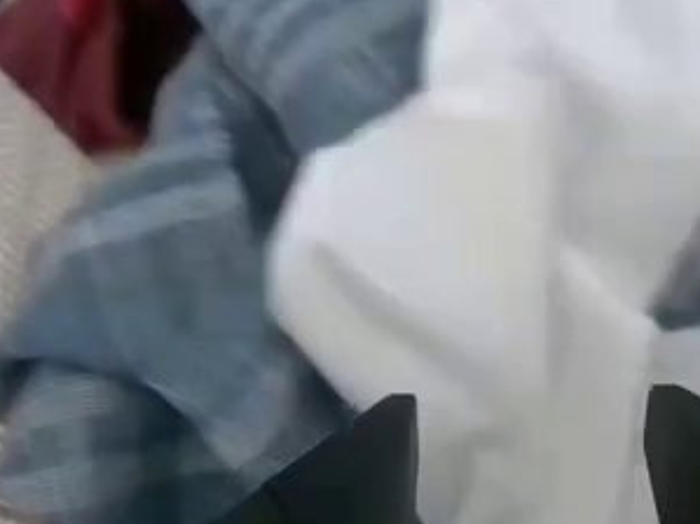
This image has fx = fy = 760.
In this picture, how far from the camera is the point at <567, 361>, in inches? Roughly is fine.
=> 5 inches
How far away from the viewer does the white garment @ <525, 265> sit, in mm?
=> 126 millimetres
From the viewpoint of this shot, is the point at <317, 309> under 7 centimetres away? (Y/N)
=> N
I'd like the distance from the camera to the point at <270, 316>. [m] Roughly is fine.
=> 0.14 metres
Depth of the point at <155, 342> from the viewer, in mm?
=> 147 millimetres
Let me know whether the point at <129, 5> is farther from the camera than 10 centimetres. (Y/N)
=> Y
